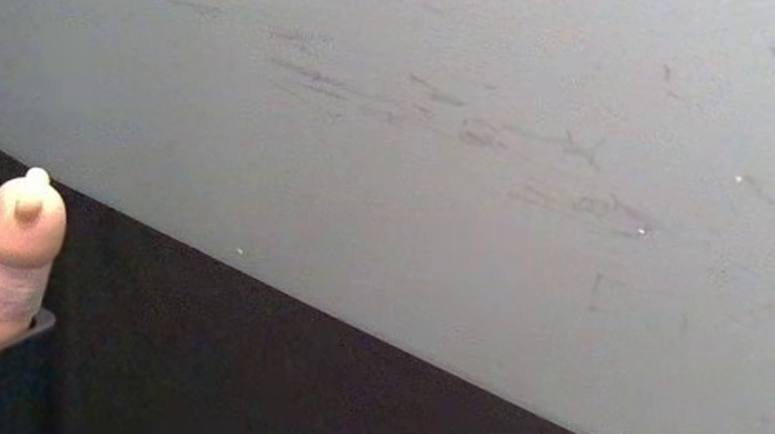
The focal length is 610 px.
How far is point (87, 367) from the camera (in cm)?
33.2
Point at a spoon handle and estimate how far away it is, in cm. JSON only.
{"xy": [17, 250], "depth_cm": 14.1}
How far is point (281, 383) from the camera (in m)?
0.373
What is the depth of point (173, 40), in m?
0.428
